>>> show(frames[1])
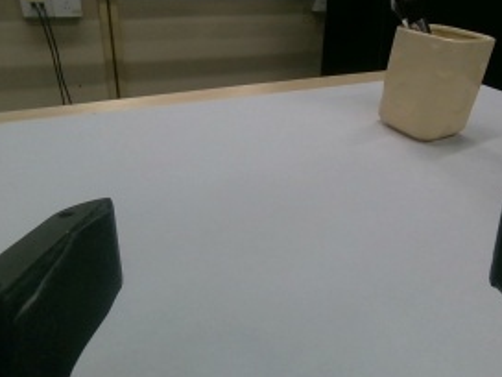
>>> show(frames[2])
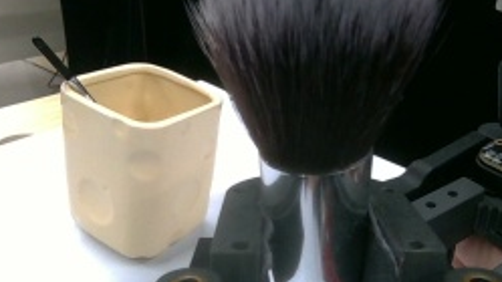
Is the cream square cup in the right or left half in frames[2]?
left
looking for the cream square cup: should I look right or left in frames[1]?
right
